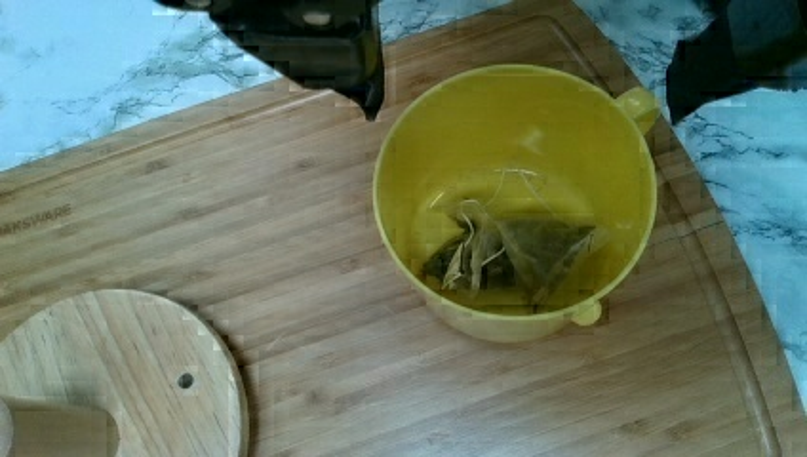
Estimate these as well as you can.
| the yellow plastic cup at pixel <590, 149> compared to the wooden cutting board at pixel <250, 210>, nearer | yellow plastic cup |
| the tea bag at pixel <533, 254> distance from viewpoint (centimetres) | 27.4 |
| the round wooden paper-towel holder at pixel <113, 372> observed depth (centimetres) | 27.5 |
